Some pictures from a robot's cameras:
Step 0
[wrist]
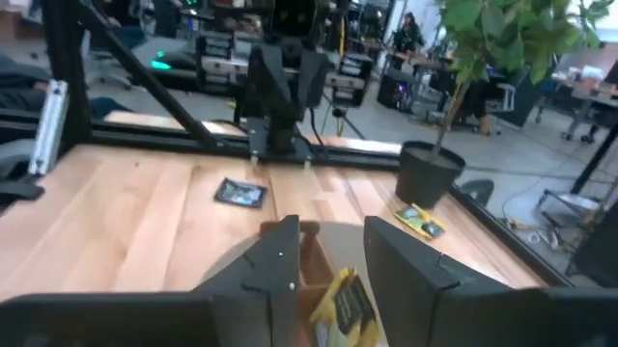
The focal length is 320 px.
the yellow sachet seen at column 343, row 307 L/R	right
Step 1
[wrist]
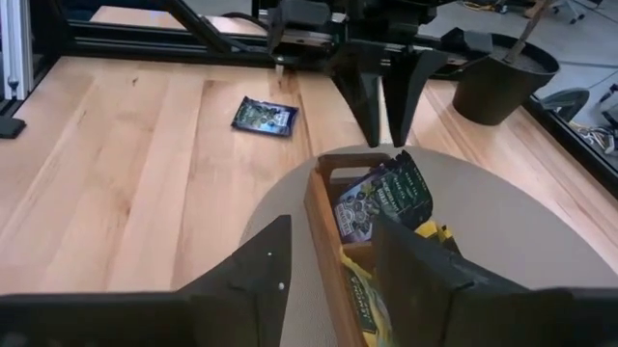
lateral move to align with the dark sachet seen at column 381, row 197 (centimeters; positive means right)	5.3
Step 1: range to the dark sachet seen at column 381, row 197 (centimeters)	26.9
